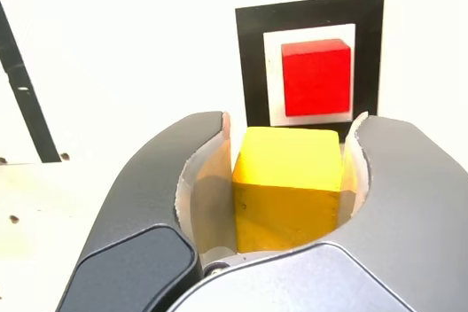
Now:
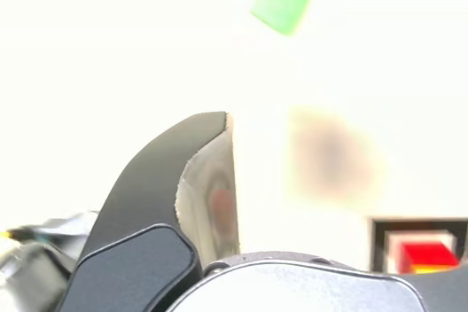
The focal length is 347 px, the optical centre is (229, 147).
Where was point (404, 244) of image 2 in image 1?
[284, 45]
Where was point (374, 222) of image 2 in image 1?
[237, 12]
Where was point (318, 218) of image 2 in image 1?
[158, 13]
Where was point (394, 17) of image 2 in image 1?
out of view
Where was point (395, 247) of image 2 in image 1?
[273, 54]
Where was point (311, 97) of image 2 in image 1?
out of view
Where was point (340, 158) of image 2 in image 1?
out of view
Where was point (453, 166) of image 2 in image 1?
out of view
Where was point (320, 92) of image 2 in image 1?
out of view
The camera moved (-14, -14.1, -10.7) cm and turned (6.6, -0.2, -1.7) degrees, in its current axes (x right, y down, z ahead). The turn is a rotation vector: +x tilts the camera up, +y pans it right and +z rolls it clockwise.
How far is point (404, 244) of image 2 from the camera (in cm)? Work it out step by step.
Match in image 1: (284, 45)
Lens distortion: small
Without the rotation = (284, 45) rotated by (-6.6, 0.2, 1.7) degrees = (286, 89)
Parallax in y = 89 - 244 = -155 px
Pixels from centre = 89 - 147 = -58 px
Depth = (focal length * move down - pixels from centre * move ahead) / parallax = (347 * (-14.1) - (-58) * (-10.7)) / (-155) = (-4892.7 - 620.6) / (-155) = -5513.3 / (-155) = 35.6 cm
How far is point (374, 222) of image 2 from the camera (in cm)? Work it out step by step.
Match in image 1: (237, 12)
Lens distortion: small
Without the rotation = (237, 12) rotated by (-6.6, 0.2, 1.7) degrees = (241, 57)
Parallax in y = 57 - 222 = -165 px
Pixels from centre = 57 - 147 = -90 px
Depth = (focal length * move down - pixels from centre * move ahead) / parallax = (347 * (-14.1) - (-90) * (-10.7)) / (-165) = (-4892.7 - 963) / (-165) = -5855.7 / (-165) = 35.5 cm
